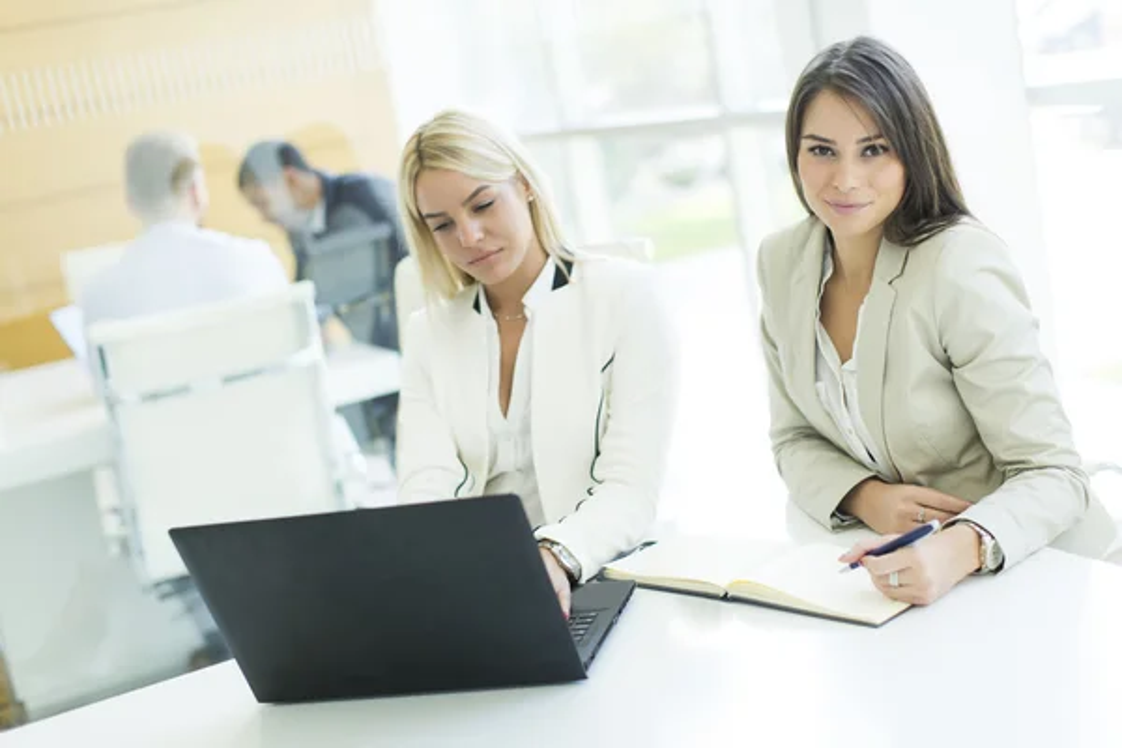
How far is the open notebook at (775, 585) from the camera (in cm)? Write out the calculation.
Edge pixels: (620, 558), (910, 606)
Actual span ~ 33.7 cm
Span in pixels = sqrt((910 - 620)**2 + (606 - 558)**2) = 294 px
Focal length ~ 1390 px
Distance from the camera = focal length * actual span / span in pixels = 1390 * 33.7 / 294 = 159.3 cm
